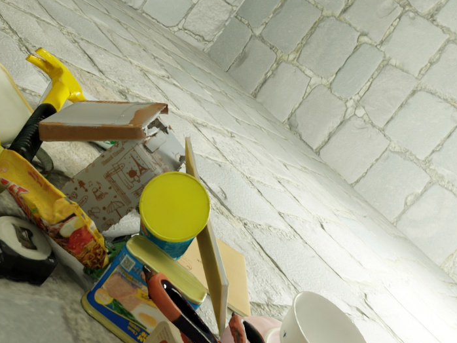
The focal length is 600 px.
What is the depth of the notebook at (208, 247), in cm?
73.5
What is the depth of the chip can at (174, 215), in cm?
69.5
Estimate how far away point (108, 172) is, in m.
0.695
